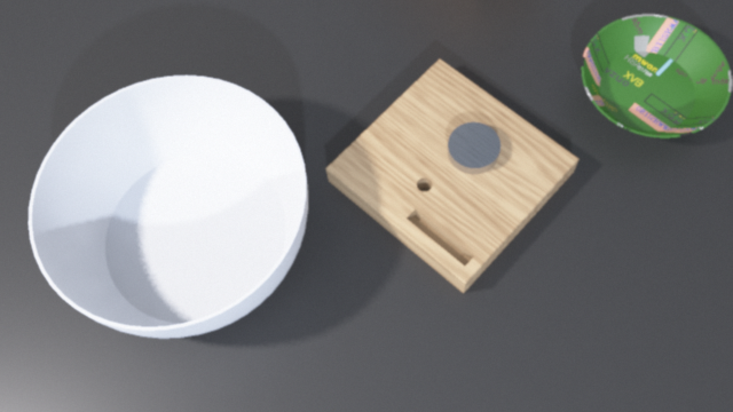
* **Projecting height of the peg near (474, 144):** 8 mm
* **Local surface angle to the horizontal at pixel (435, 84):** 0°
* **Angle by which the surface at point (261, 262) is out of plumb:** 90°
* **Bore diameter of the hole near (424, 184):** 9 mm
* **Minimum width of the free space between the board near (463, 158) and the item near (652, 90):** 28 mm
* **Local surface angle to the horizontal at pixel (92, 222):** 61°
